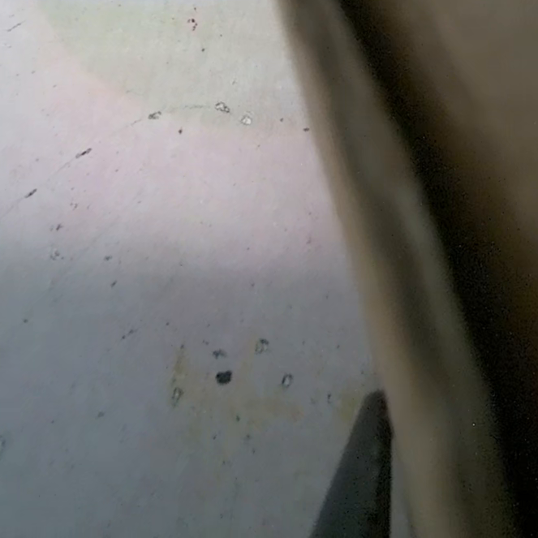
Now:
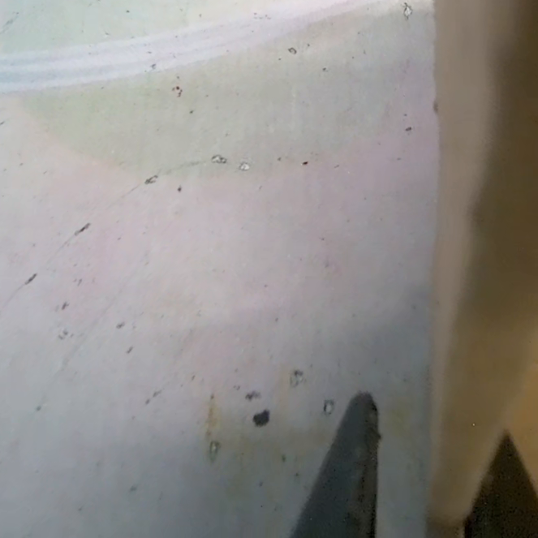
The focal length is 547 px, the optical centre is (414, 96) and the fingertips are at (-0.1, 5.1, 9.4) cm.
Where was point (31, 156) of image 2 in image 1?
[43, 65]
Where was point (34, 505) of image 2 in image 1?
[13, 409]
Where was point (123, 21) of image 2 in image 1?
out of view
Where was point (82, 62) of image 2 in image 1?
out of view
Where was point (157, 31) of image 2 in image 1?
out of view
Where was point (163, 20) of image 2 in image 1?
out of view
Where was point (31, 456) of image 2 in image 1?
[15, 363]
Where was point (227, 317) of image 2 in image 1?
[207, 272]
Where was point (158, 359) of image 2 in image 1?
[138, 299]
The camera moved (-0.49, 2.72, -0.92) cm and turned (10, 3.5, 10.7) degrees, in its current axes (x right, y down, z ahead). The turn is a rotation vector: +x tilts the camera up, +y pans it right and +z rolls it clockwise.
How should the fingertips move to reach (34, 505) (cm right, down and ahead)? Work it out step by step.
In image 1: (13, 409)
Lens distortion: small
With the camera's turn undone = (13, 409) rotated by (-10, -3.5, -10.7) degrees = (-17, 664)
Parallax in y = 664 - 505 = 159 px
Pixels from centre = 664 - 96 = 568 px
Depth = (focal length * move down - pixels from centre * move ahead) / parallax = (547 * 2.72 - 568 * (-0.92)) / 159 = (1487.84 - (-522.56)) / 159 = 2010.4 / 159 = 12.6 cm
Right of the camera: about -8.8 cm
Down from the camera: about 8.8 cm
Offset = (right, down, depth) - fingertips = (-8.8, 8.8, 12.6) - (-0.1, 5.1, 9.4) = (-8.7, 3.7, 3.2) cm
Between the fingers? no
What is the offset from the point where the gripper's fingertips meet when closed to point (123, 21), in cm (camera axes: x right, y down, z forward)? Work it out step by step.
In image 1: out of view, so can't triangulate
Estimated depth: about 21.9 cm
Right of the camera = (x - centre x) * depth / focal length = (123 - 414) * 21.9 / 547 = -11.7 cm
Down from the camera = (y - centre y) * depth / focal length = (21 - 96) * 21.9 / 547 = -3.0 cm
Offset = (right, down, depth) - fingertips = (-11.7, -3.0, 21.9) - (-0.1, 5.1, 9.4) = (-11.6, -8.1, 12.5) cm
Between the fingers? no
